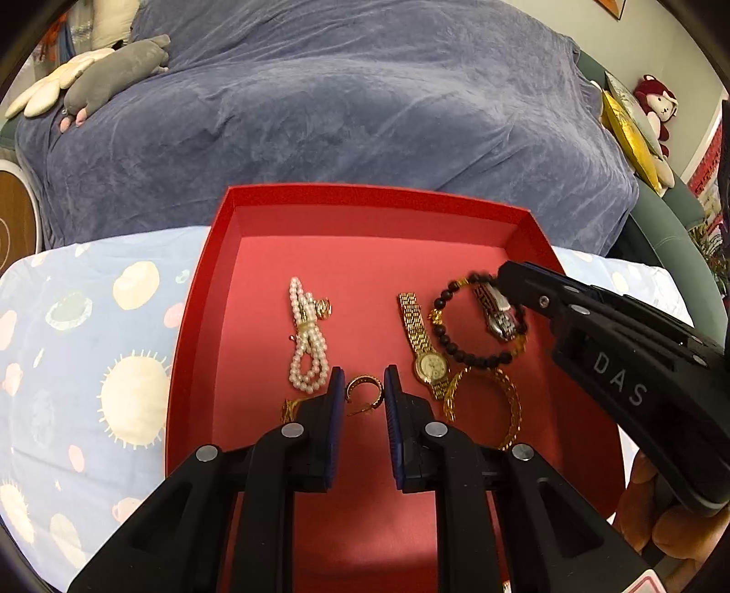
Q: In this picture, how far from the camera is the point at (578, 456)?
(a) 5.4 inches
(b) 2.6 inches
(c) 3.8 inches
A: a
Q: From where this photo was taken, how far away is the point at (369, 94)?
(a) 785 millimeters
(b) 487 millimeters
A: b
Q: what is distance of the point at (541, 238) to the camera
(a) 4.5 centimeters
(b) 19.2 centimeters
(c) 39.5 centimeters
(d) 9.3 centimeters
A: b
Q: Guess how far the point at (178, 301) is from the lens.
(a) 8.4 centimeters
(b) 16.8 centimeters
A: b
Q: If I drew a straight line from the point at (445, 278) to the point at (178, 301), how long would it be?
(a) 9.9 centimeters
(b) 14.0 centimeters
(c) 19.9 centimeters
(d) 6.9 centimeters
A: c
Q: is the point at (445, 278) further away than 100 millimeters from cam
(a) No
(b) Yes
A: b
